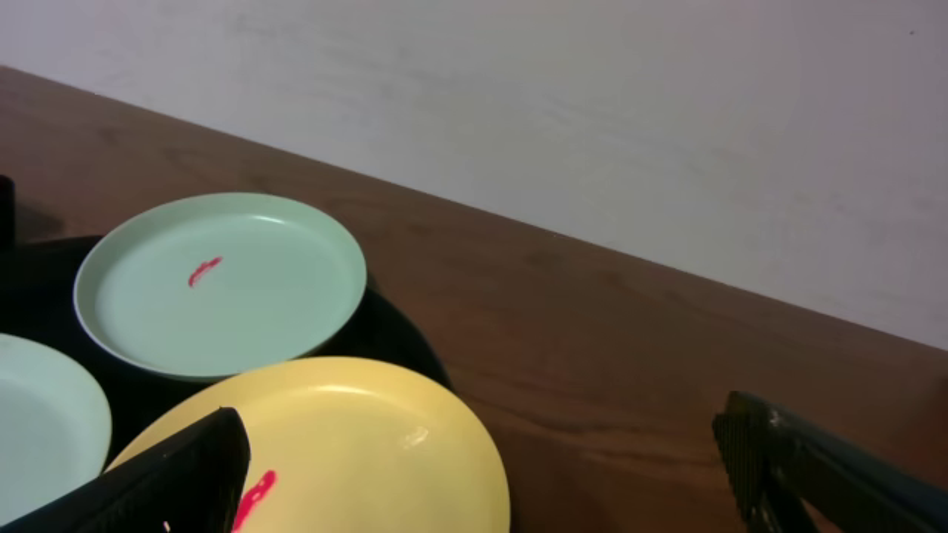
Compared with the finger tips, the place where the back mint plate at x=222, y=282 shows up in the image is higher.
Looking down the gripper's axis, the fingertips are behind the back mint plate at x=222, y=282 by 23.7 centimeters.
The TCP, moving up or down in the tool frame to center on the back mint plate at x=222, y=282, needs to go 8.4 centimeters down.
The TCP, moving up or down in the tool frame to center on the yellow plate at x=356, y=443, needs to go 12.8 centimeters down.
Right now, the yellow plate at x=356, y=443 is 19.2 centimeters from the gripper tips.
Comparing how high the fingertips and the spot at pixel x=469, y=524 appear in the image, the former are higher.
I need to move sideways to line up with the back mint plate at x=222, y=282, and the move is 18.0 centimeters left.
